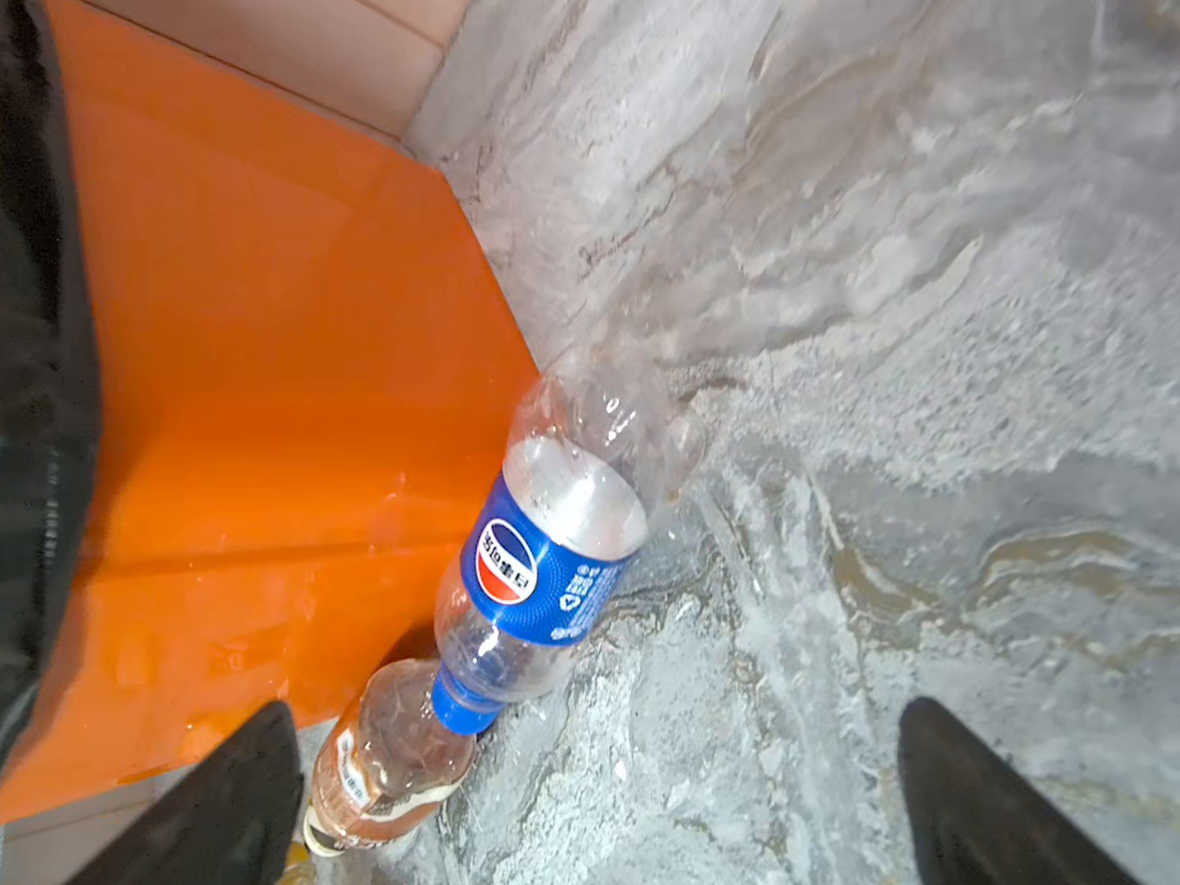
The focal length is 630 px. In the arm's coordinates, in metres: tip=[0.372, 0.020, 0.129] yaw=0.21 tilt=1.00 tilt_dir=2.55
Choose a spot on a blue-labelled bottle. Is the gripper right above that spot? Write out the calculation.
Blue-labelled bottle: pixel (592, 469)
Going straight down, the gripper lands at: (902, 623)
Offset right in the image ≈ -0.074 m
Offset up in the image ≈ 0.041 m
Image right, in the arm's axes = (cos(yaw), sin(yaw)) = (cos(0.21), sin(0.21)) = (0.978, 0.208)
Image up, in the arm's axes = (-sin(yaw), cos(yaw)) = (-0.208, 0.978)
Move = offset right × image right + offset up × image up = -0.074 × (0.978, 0.208) + 0.041 × (-0.208, 0.978) = (-0.081, 0.025) m
Target = tip + move = (0.372, 0.020) + (-0.081, 0.025) = (0.291, 0.045) m
Distance to move = √((-0.081)² + 0.025²) = 0.085 m
Lined up (within 0.02 m)? 0.085 ≥ 0.02, so no
